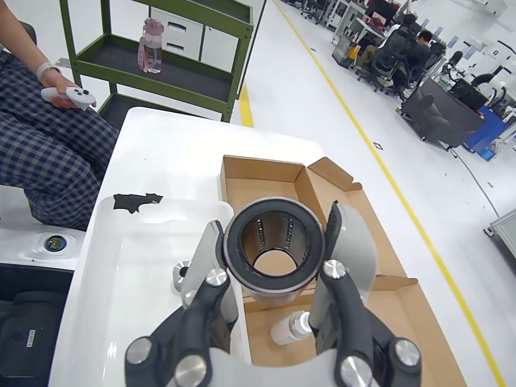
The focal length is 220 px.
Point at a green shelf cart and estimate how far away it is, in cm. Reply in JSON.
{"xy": [199, 79], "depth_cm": 109.5}
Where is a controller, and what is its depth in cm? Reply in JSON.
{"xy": [69, 97], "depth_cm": 53.3}
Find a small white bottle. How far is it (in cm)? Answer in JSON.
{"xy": [288, 329], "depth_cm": 31.8}
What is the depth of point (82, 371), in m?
0.267
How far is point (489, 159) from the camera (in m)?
3.816
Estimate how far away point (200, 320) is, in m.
0.072
